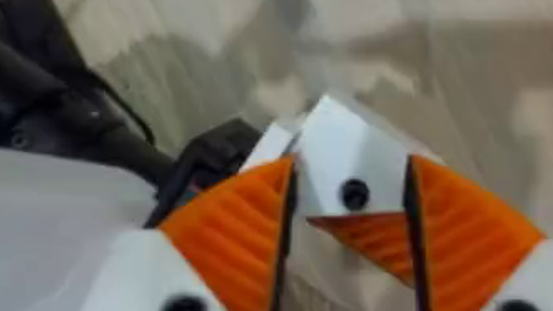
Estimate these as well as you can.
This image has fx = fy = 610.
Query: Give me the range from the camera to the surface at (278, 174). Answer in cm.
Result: About 17.1 cm from the camera.
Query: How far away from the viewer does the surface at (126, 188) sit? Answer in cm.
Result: Approximately 20.8 cm.
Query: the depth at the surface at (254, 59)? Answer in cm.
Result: 39.0 cm.
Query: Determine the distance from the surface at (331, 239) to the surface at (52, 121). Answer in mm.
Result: It comes to 208 mm.
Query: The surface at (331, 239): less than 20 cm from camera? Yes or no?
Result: no
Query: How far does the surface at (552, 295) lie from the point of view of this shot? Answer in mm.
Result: Roughly 121 mm from the viewpoint.
